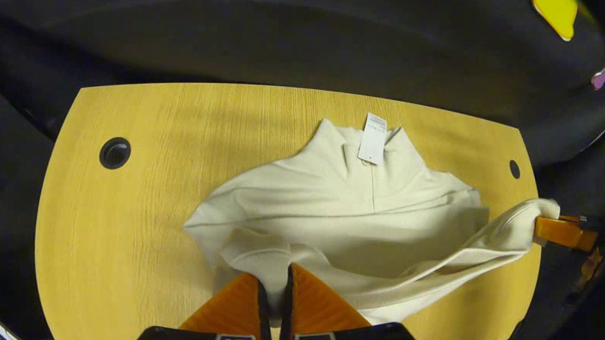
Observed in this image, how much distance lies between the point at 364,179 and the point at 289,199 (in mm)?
108

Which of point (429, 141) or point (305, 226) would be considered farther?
point (429, 141)

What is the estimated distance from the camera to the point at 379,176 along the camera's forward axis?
32.4 cm

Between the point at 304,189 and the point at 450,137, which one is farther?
the point at 450,137

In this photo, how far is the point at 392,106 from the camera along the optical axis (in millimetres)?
392

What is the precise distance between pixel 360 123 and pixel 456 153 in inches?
8.14

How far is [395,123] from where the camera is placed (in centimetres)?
37.6

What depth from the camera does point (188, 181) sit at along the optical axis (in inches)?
10.61

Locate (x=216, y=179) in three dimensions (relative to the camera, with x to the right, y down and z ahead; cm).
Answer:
(-10.1, 1.3, 27.7)

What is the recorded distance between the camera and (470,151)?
408 millimetres

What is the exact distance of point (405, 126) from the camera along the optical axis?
1.247 feet

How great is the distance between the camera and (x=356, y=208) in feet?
0.980

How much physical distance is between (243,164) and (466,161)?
397 millimetres

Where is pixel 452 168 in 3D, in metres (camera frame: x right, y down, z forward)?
(0.264, -0.002, 0.374)

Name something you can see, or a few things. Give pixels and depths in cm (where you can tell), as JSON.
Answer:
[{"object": "cream zip-neck garment", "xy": [355, 207], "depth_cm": 29.9}, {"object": "wooden table", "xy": [117, 230]}]

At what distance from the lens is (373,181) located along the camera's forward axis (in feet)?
1.048

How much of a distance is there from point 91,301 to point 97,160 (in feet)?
0.725
